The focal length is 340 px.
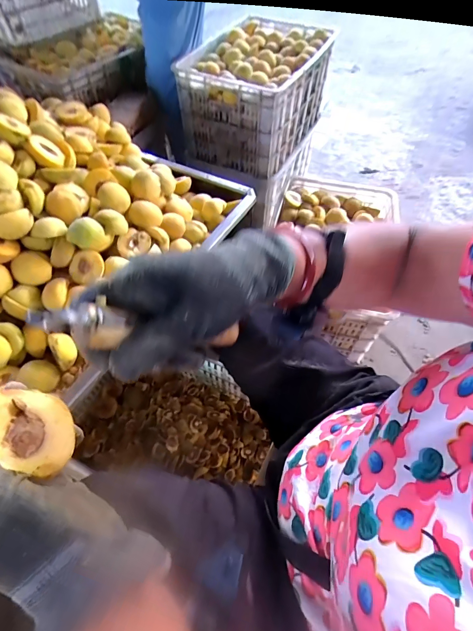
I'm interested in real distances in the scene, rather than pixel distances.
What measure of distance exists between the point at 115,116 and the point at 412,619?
109.7 cm

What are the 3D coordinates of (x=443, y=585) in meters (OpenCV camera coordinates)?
(0.119, 0.156, 0.193)

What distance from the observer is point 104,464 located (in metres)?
0.662

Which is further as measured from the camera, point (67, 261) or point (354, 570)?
point (67, 261)

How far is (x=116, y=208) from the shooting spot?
62.2 cm

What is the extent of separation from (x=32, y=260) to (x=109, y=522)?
48.7 centimetres

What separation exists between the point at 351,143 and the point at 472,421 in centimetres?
242.9

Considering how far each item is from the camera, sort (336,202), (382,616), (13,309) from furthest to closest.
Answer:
1. (336,202)
2. (13,309)
3. (382,616)

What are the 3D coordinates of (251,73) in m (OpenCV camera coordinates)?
(0.043, -0.683, 0.948)

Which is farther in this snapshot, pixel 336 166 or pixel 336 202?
pixel 336 166

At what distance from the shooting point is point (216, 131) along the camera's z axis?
3.583ft

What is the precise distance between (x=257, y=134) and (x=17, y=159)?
2.308ft

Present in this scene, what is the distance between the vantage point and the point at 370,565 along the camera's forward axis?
23.8 cm

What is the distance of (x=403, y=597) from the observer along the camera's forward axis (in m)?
0.205

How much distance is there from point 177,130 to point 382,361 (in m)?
1.051

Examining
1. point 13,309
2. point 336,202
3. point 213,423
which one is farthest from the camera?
point 336,202

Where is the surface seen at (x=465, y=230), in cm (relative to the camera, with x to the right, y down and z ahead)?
(112.9, -41.9, 165.1)

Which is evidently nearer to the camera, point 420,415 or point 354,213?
point 420,415

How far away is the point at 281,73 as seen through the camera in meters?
1.024

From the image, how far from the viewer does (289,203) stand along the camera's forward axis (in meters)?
1.059

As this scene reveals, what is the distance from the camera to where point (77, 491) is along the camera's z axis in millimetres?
209

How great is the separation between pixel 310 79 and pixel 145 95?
1.742 ft

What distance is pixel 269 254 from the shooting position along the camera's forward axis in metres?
0.229
